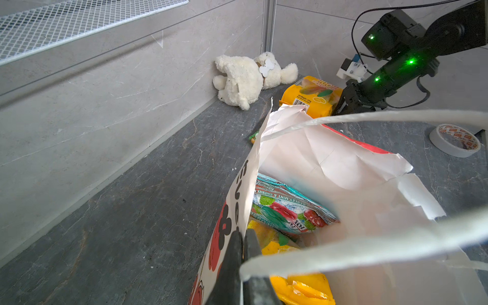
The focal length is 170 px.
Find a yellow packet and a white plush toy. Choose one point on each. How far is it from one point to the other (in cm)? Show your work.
Yellow packet: at (312, 92), depth ≈ 48.8 cm
White plush toy: at (251, 75), depth ≈ 51.1 cm
Offset across the image ≈ 18.1 cm
Depth offset = 51.1 − 48.8 = 2.3 cm
Straight-line distance = √(offset across the image² + depth offset²) = √(18.1² + 2.3²) = 18.2 cm
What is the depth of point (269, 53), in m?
0.560
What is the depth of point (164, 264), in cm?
31.2
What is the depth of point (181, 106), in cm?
51.9
